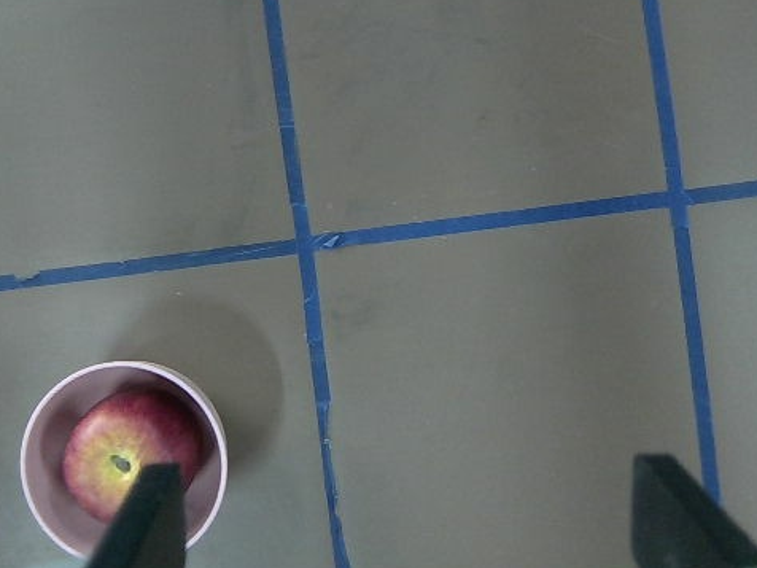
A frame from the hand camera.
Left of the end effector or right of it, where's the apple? Left.
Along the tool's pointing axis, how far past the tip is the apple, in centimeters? 24.3cm.
